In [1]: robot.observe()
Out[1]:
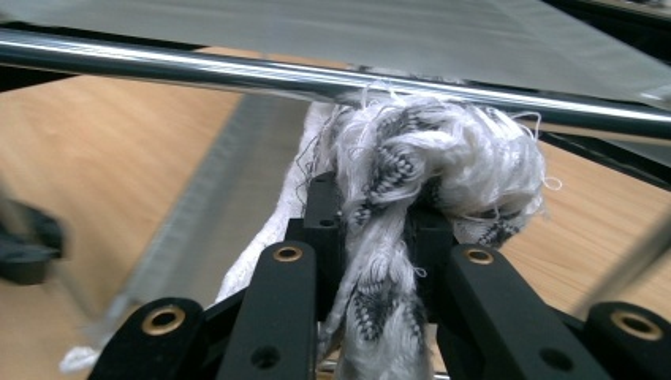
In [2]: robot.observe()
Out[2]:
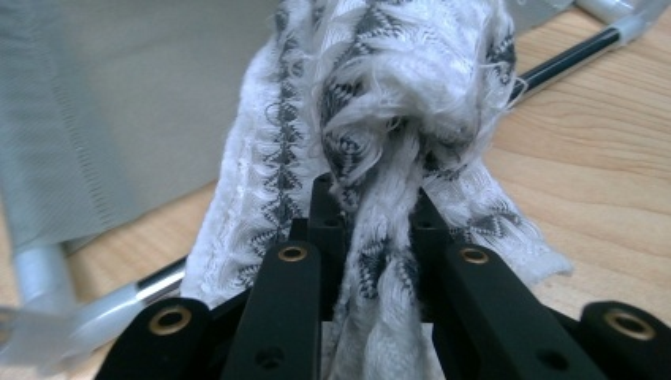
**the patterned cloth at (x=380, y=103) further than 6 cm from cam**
Yes.

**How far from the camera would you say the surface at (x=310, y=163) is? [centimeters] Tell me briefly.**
About 10 cm.

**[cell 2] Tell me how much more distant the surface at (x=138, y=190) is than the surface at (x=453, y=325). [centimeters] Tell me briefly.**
Estimated 5 cm.

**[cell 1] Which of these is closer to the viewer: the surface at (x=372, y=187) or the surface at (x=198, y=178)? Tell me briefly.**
the surface at (x=372, y=187)

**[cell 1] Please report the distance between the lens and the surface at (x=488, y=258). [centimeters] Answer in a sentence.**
Its depth is about 7 cm.

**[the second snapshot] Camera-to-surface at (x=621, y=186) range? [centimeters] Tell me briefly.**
Estimated at 12 cm.

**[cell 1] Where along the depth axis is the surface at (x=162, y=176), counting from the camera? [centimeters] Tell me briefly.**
Approximately 34 cm.

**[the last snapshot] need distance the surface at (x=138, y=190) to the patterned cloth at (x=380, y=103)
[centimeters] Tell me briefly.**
About 9 cm apart.

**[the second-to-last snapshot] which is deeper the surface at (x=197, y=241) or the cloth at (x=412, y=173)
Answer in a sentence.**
The surface at (x=197, y=241) is more distant.

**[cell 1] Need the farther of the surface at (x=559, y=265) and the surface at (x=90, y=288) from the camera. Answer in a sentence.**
The surface at (x=559, y=265) lies farther out.

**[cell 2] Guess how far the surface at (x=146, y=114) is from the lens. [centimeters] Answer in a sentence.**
It's roughly 13 cm from the lens.

